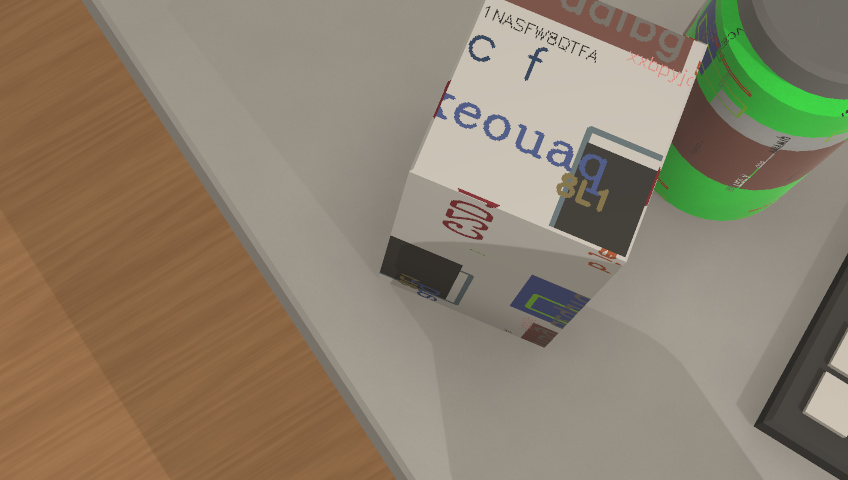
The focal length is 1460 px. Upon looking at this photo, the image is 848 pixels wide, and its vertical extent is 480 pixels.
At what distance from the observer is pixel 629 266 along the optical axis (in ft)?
1.68

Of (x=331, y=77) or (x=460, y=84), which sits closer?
(x=460, y=84)

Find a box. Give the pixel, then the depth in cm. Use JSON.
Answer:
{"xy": [540, 161], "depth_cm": 38.8}

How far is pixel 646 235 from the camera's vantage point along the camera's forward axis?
1.694 ft

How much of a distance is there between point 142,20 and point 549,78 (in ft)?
0.61

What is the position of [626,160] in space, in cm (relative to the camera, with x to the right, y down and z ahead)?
(5.4, -2.1, 39.1)

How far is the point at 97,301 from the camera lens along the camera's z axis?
1.28 m

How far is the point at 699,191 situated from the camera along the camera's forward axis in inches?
19.34

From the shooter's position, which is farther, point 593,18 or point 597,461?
point 597,461

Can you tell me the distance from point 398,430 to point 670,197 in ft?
0.41

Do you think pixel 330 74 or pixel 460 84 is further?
pixel 330 74

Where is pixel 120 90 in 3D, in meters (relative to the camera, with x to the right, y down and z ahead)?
(-0.277, -0.136, 1.332)

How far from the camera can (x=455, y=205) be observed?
15.59 inches

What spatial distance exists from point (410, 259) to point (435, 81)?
3.43 inches

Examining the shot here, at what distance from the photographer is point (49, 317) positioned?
127.3cm

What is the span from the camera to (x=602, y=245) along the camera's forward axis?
0.38 m

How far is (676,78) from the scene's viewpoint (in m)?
0.40
